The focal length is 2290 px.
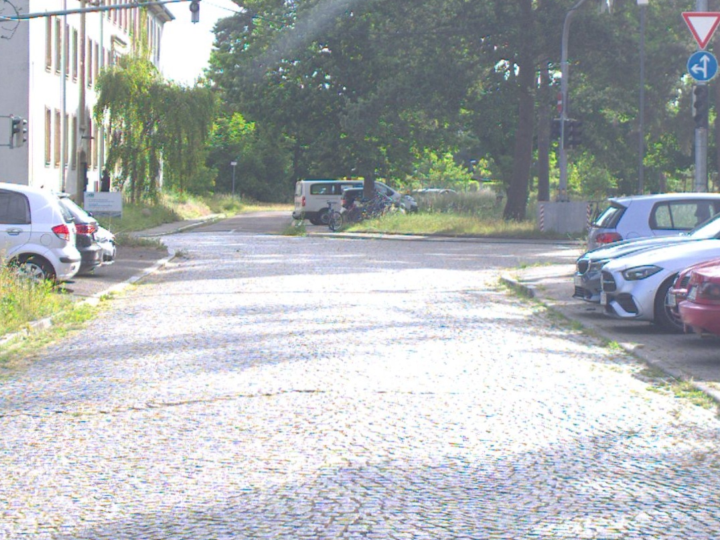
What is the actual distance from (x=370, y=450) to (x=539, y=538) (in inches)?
122

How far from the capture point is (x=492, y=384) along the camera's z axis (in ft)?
59.1

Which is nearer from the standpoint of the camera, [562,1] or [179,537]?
[179,537]

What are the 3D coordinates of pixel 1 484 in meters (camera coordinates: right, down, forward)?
(-1.85, 1.10, 11.79)

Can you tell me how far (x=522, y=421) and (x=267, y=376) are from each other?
10.9 feet

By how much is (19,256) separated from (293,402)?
1395 centimetres

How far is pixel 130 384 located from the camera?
17609mm

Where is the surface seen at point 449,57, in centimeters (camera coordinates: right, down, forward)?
(281, -658, 7166)

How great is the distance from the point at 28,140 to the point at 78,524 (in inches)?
2713

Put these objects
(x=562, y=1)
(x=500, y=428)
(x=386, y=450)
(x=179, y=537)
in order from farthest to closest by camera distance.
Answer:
(x=562, y=1), (x=500, y=428), (x=386, y=450), (x=179, y=537)

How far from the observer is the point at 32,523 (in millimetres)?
10426

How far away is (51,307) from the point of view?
82.7 ft

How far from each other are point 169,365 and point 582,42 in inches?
1937

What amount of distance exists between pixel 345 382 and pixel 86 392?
2149 millimetres

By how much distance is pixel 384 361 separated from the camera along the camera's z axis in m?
19.7

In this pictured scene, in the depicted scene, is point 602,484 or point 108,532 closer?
point 108,532

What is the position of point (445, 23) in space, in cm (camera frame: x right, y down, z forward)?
(277, -795, 7442)

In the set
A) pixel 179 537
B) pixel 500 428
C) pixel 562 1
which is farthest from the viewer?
pixel 562 1

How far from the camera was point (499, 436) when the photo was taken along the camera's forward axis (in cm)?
1434

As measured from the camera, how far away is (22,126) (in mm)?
78289

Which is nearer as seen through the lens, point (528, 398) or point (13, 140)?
point (528, 398)

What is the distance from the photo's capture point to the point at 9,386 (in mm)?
17758

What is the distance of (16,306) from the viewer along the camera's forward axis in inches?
909
